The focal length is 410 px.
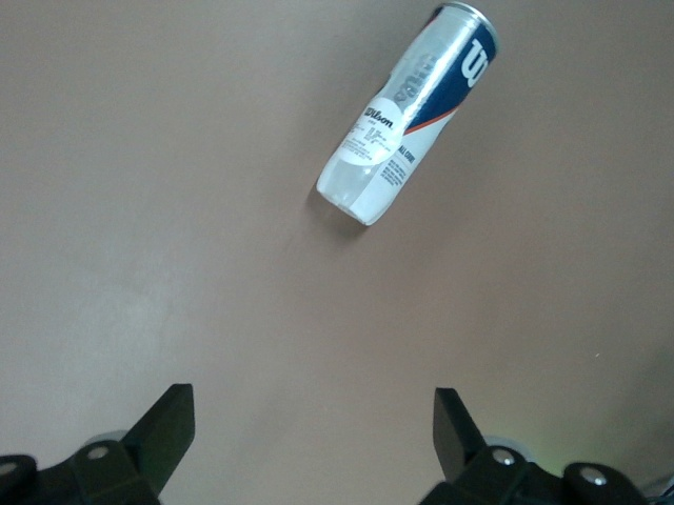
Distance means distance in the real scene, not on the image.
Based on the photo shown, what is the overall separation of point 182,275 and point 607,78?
54.1cm

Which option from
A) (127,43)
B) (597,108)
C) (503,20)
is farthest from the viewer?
(597,108)

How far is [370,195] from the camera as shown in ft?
1.241

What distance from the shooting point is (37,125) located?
1.215ft

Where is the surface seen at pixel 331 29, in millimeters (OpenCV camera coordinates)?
(-9, -229, 409)

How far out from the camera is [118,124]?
384 mm

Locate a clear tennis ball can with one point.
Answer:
(410, 110)

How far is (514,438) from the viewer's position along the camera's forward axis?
563mm

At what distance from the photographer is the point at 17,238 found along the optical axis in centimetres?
38.5

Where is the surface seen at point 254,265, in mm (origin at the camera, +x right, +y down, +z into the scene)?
(-92, 9, 438)

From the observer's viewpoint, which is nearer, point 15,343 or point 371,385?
point 15,343

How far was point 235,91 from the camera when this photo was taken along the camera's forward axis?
400 millimetres

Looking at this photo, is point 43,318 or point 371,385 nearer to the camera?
point 43,318

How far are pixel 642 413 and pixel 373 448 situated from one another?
1.381ft

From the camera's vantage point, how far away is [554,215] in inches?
19.93

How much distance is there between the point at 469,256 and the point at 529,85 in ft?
0.681

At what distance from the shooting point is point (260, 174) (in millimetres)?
421

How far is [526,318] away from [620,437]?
0.273 m
